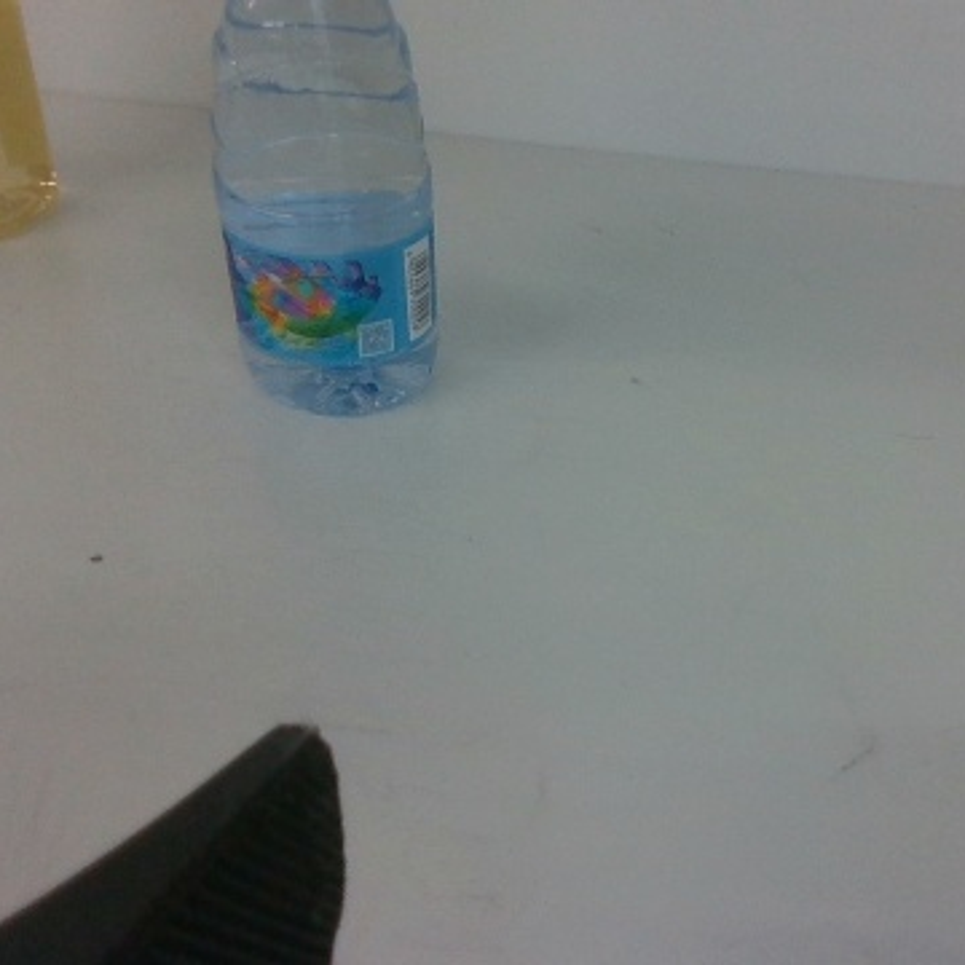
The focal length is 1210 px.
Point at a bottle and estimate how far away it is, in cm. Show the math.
Location: (320, 121)
Edge pixels: (222, 209), (431, 203)
Size in the image = √((431 − 222)² + (209 − 203)²) = 209 px
Real size ≈ 6.2 cm
Depth = focal length × real size ÷ size in the image = 1210 × 6.2 ÷ 209 = 35.9 cm
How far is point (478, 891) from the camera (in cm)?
26.4
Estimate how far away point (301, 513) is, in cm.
36.3
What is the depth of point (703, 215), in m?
0.554
